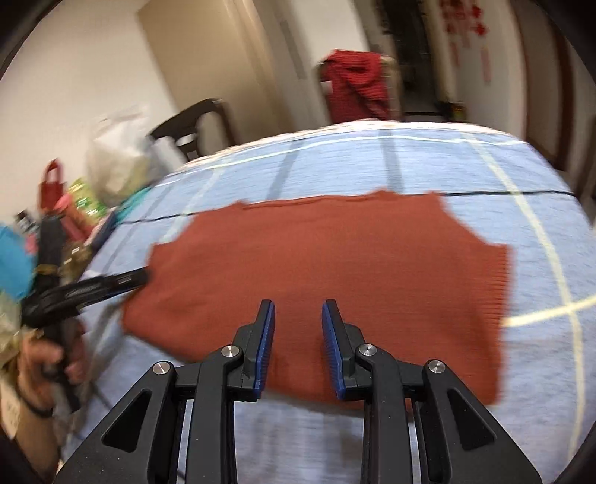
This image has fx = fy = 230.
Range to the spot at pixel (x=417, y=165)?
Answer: 10 inches
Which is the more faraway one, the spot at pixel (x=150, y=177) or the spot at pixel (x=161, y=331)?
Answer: The spot at pixel (x=150, y=177)
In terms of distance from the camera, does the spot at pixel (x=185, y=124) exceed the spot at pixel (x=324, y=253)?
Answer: Yes
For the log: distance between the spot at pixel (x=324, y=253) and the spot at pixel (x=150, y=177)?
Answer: 31 inches
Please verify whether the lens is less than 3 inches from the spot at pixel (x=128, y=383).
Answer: No
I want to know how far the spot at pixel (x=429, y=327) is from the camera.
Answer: 5 inches
